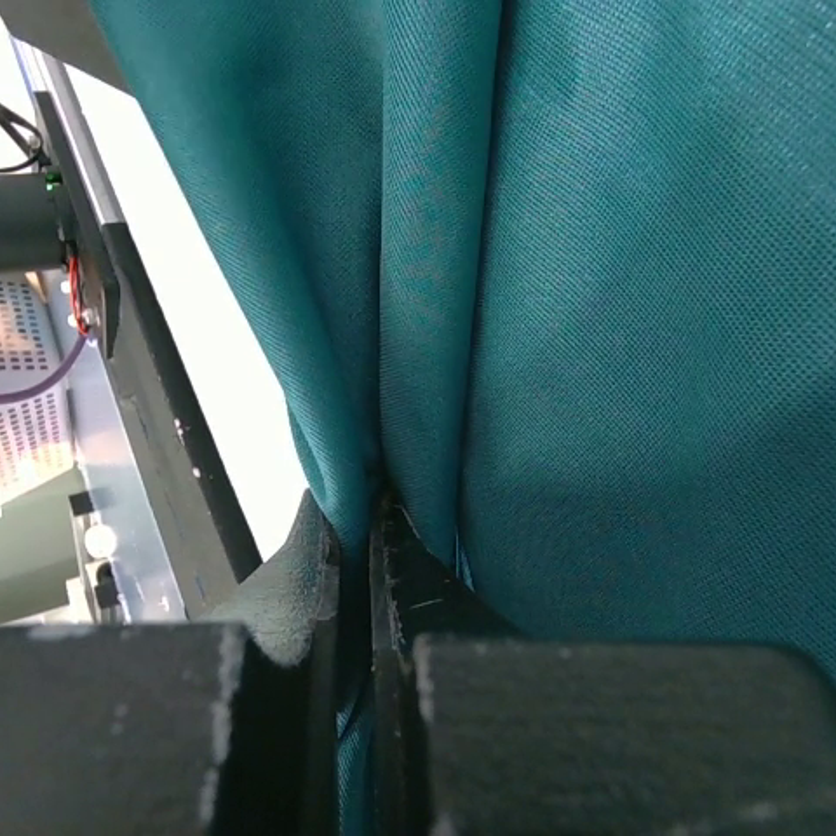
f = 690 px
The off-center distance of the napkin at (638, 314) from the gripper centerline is 4 centimeters to the right.
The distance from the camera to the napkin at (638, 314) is 10 centimeters.
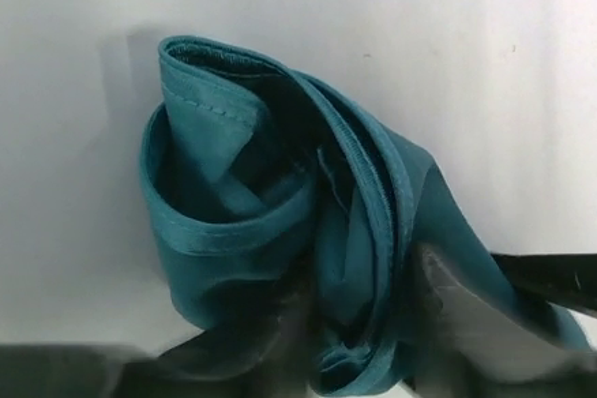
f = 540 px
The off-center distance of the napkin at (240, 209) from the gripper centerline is 3 centimeters to the left.
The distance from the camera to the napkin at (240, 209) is 12 centimeters.
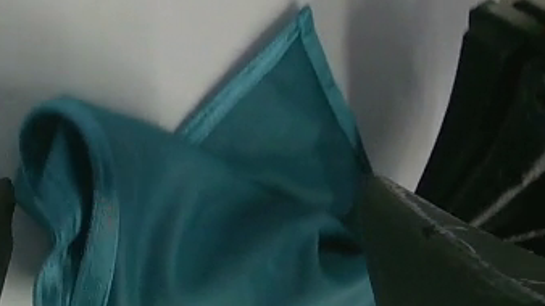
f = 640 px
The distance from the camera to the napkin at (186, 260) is 21 centimeters.
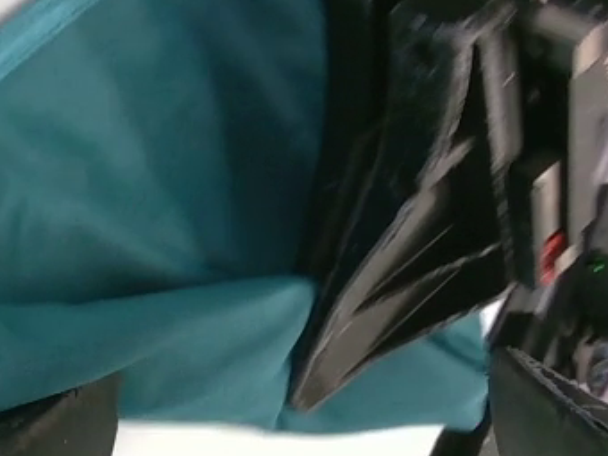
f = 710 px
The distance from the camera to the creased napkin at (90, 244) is 18 centimeters.
